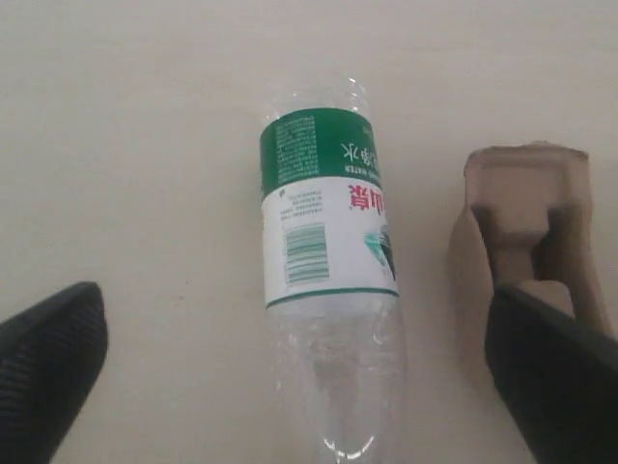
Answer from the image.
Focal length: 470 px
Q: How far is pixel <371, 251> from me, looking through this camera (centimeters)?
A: 21 centimeters
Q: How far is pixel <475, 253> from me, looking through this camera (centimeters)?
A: 24 centimeters
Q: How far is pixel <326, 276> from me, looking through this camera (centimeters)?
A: 20 centimeters
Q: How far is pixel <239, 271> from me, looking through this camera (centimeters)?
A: 27 centimeters
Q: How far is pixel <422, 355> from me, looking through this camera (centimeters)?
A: 26 centimeters
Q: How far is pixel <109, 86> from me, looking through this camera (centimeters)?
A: 32 centimeters
